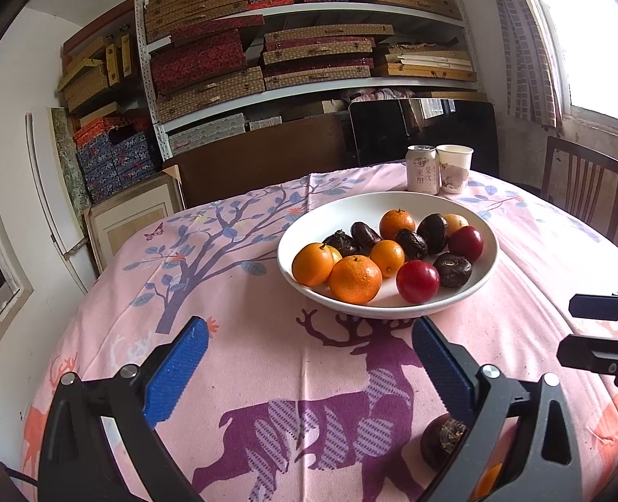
Query: Depth of the point at (401,324) from the viewer?
[1] 10.1 centimeters
[2] 14.3 centimeters
[3] 20.4 centimeters
[4] 29.0 centimeters
Result: 3
Query: Need depth of the point at (494,331) from the camera.
[1] 6.2 centimeters
[2] 16.6 centimeters
[3] 10.1 centimeters
[4] 3.8 centimeters
Result: 2
Query: In this picture, how far from the camera is the point at (357,153)?
[1] 111.1 centimeters
[2] 69.7 centimeters
[3] 177.3 centimeters
Result: 1
Query: Can you estimate how far the point at (401,324) is from the point at (494,331)?
[1] 3.6 centimeters
[2] 2.3 centimeters
[3] 8.9 centimeters
[4] 5.7 centimeters
Result: 3
Query: I want to know how far the point at (462,213) is from the camera.
[1] 29.2 centimeters
[2] 42.8 centimeters
Result: 1
